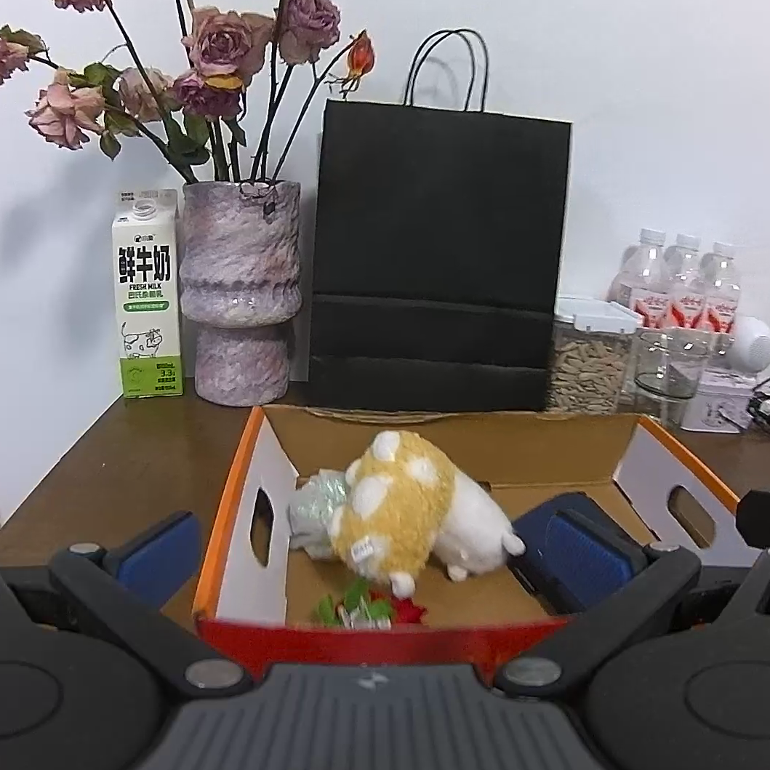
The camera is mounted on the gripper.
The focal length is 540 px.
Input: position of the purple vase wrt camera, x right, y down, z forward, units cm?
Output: (-13.1, -14.7, 50.6)
